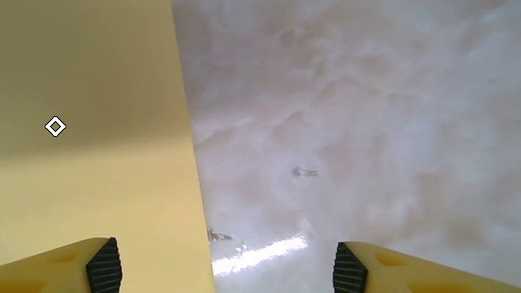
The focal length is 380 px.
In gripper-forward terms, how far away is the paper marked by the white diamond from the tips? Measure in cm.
7.2 centimeters.

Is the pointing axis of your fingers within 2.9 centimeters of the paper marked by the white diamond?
No.

